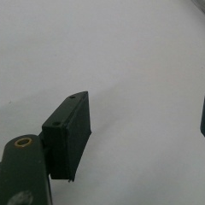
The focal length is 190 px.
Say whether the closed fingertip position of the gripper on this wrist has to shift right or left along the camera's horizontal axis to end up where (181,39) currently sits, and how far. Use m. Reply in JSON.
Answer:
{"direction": "right", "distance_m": 0.089}

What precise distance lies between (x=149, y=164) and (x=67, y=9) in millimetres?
176

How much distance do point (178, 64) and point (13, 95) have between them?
7.30 inches

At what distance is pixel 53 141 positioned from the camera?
0.241ft

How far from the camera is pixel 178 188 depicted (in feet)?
0.50

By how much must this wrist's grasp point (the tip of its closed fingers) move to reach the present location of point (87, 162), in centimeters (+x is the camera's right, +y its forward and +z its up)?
(-3.5, 3.1, -4.3)

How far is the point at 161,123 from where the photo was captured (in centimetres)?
17.7

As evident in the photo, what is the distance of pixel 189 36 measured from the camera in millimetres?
265

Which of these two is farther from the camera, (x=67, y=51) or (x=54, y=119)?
(x=67, y=51)

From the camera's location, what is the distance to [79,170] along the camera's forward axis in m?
0.14

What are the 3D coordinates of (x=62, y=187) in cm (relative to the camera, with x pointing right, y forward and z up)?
(-2.6, 12.8, -5.7)

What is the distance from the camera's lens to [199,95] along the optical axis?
21.5cm

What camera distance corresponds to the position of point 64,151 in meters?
0.07

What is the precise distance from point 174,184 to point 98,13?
7.79 inches

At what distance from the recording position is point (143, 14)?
0.812ft

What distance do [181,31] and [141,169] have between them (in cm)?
21.4

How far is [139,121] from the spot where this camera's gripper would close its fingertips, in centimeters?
6.3

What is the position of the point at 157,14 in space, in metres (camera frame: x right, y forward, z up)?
(0.080, 0.260, 0.128)

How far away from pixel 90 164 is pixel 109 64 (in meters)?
0.10

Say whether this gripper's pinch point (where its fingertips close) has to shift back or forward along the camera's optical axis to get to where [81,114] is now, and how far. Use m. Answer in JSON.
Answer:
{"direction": "back", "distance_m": 0.018}

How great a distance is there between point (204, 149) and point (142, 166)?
0.08 meters

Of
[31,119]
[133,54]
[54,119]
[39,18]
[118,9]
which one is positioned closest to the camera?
[54,119]

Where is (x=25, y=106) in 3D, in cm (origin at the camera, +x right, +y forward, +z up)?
(-5.6, 14.4, -0.3)

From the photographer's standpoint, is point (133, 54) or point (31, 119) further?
point (133, 54)

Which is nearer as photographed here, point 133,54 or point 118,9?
point 133,54

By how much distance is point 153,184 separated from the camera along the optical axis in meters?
0.15

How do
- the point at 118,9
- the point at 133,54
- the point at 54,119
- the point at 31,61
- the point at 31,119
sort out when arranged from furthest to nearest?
the point at 118,9 > the point at 133,54 > the point at 31,61 > the point at 31,119 > the point at 54,119
